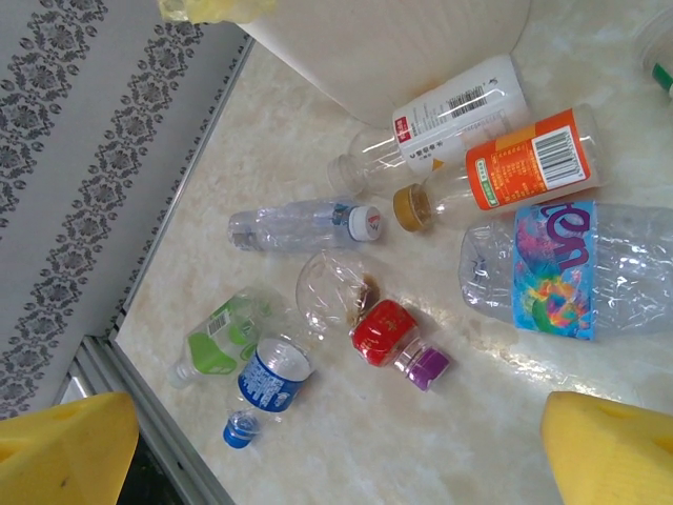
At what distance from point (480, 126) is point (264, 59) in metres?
0.414

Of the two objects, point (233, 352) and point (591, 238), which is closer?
point (591, 238)

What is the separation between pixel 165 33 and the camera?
640mm

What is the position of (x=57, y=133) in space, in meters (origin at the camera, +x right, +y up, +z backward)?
(-0.402, 0.178, -0.589)

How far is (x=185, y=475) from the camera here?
0.487 metres

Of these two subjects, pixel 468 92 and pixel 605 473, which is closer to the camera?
pixel 605 473

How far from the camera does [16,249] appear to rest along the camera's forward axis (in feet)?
1.980

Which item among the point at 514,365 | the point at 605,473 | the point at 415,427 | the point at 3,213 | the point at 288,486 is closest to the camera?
the point at 605,473

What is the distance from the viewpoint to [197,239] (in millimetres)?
594

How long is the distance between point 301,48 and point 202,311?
35.7 centimetres

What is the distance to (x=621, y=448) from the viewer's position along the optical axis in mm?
69

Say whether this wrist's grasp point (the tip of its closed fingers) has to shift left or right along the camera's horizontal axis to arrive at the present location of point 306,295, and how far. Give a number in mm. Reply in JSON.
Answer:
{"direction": "left", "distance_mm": 28}

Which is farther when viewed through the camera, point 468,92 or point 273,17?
point 468,92

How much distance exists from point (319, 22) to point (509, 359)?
0.913 ft

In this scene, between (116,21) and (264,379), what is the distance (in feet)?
1.839

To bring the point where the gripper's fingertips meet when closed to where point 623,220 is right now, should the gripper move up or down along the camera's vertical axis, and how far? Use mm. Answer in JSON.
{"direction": "up", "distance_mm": 58}

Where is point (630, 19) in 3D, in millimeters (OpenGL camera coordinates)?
(232, 188, -324)

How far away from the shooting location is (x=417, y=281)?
0.373 m

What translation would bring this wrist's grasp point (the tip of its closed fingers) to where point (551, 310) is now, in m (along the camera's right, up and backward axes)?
(0.137, 0.001, -0.170)

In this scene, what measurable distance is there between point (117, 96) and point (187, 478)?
1.802 ft

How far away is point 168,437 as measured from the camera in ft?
1.720

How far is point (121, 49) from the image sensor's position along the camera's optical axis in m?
0.607

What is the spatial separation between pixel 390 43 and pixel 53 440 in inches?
12.59

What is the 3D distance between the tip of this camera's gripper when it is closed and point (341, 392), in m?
0.310

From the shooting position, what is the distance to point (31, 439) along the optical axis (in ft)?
0.228

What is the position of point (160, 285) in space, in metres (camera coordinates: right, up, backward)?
(-0.264, -0.043, -0.617)

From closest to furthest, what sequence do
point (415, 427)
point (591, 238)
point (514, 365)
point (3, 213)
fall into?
point (591, 238) → point (514, 365) → point (415, 427) → point (3, 213)
